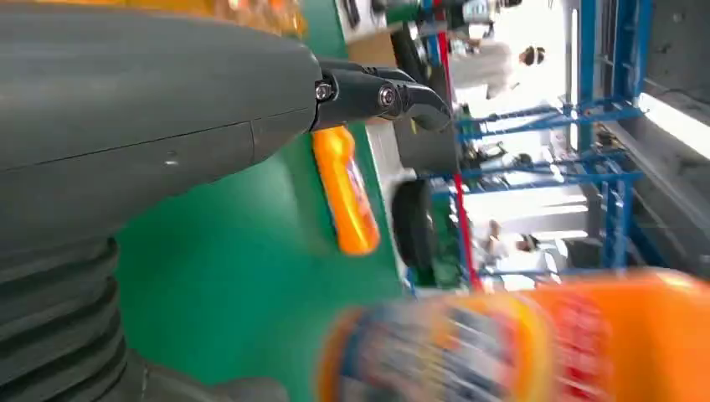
Let me know the depth of the spot at pixel column 259, row 17. 0.48 m.
What distance separates the spot at pixel column 450, row 233 from the camera? 3.09 m.
Give an estimate of the distance between the spot at pixel column 450, row 233 and the spot at pixel column 259, row 17. 2.81 m.
